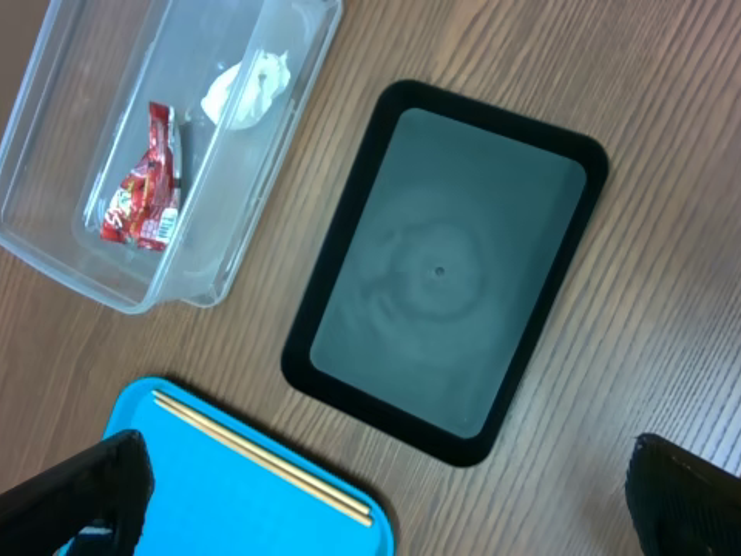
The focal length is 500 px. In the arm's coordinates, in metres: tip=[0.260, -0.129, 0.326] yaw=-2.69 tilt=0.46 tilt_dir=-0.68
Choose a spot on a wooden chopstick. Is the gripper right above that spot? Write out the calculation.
Wooden chopstick: at (295, 476)
Going straight down, the gripper lands at: (471, 312)
Offset right in the picture: about -0.158 m
Offset up in the picture: about -0.154 m
Picture right, in the arm's axes = (cos(yaw), sin(yaw)) = (cos(-2.69), sin(-2.69)) = (-0.900, -0.436)
Picture up, in the arm's axes = (-sin(yaw), cos(yaw)) = (0.436, -0.900)
Move = offset right * picture right + offset up * picture up = -0.158 * (-0.900, -0.436) + (-0.154) * (0.436, -0.900) = (0.075, 0.207) m
New position = tip + move = (0.260, -0.129) + (0.075, 0.207) = (0.335, 0.078) m
Length of the move = sqrt(0.075^2 + 0.207^2) = 0.220 m
Lined up (within 0.02 m)? 0.220 >= 0.02, so no
